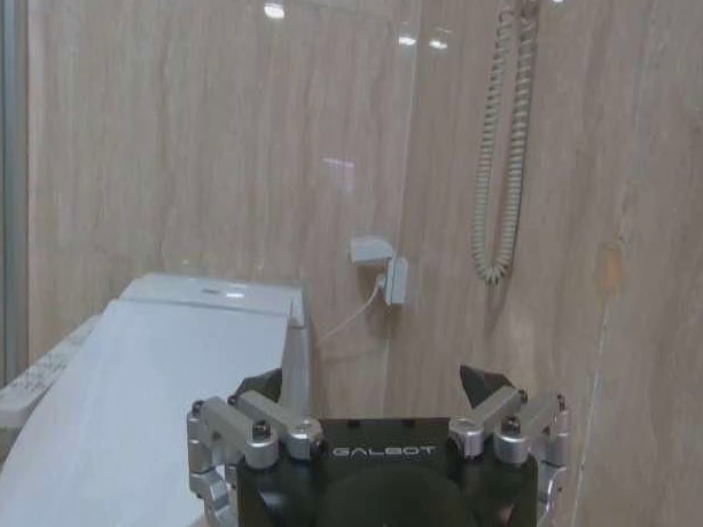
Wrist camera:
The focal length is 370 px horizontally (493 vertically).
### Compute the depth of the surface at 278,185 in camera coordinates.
approximately 1069 mm

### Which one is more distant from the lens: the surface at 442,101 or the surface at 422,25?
the surface at 422,25

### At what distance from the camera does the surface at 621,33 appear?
approximately 308 mm

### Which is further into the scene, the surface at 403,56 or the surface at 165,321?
the surface at 403,56

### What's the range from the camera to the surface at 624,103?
approximately 296 mm

